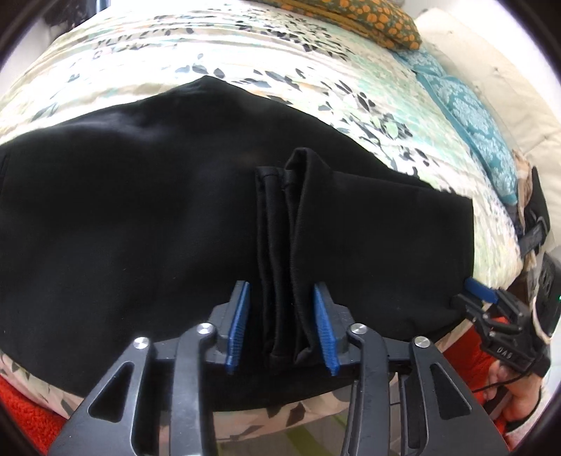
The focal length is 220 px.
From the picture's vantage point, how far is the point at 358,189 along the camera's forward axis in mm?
154

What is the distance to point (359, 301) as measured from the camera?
0.434ft

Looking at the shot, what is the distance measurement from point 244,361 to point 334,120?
267mm

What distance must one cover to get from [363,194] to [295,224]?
70mm

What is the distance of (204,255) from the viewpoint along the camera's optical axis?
0.12m

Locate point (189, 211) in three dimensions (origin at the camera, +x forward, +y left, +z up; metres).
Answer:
(0.126, 0.054, 0.013)

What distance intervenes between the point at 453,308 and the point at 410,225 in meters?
0.11

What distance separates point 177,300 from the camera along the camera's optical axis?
0.11 m

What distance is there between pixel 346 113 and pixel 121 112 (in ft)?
0.89

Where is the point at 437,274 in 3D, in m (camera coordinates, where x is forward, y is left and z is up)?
(0.165, -0.155, -0.041)

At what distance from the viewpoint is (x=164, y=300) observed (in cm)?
10.3

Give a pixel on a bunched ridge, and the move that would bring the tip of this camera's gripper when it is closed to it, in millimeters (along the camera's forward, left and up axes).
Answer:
(290, 245), offset (-10, -8, 27)

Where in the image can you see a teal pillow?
(470, 112)

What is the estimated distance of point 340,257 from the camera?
5.29 inches

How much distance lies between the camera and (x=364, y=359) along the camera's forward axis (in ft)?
0.20

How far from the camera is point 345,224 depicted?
14.2 centimetres

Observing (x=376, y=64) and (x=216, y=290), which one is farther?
(x=376, y=64)

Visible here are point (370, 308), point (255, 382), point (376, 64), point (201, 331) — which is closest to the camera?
point (201, 331)

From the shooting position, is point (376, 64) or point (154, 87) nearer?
point (154, 87)
